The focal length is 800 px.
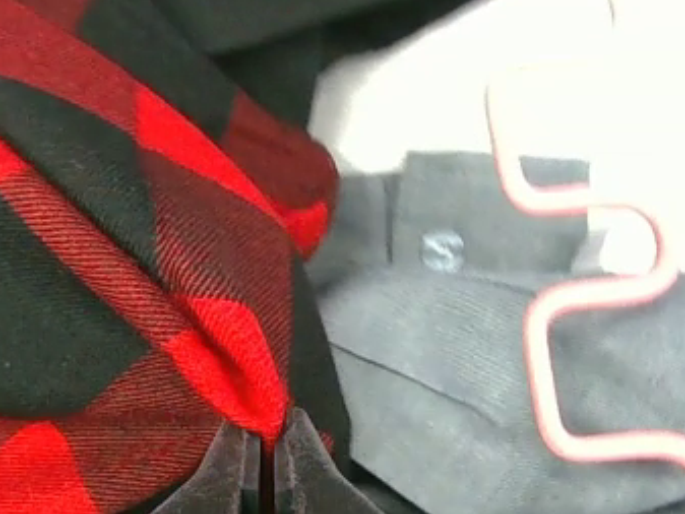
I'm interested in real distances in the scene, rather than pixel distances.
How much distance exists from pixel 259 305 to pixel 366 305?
5.5cm

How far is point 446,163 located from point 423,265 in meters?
0.028

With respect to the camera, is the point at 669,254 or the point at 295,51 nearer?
the point at 669,254

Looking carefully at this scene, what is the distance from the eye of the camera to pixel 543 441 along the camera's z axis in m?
0.158

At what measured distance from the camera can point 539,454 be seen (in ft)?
0.523

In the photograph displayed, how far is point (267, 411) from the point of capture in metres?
0.132

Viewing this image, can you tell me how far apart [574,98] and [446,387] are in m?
0.092

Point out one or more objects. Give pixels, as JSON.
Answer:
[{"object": "pink wavy-bar hanger", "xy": [541, 354]}]

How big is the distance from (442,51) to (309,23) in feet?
0.129

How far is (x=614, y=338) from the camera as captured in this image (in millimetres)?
161

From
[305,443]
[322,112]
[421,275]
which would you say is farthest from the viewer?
[322,112]

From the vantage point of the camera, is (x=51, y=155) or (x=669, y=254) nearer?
(x=51, y=155)

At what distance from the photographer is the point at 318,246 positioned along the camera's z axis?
0.218m

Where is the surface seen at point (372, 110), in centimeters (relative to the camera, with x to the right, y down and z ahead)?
(0.8, -3.9, 22.0)

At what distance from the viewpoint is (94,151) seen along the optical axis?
0.137 m

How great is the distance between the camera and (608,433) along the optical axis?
155 millimetres

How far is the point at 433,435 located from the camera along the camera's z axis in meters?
0.171

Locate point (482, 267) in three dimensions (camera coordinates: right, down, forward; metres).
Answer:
(0.035, 0.003, 0.209)
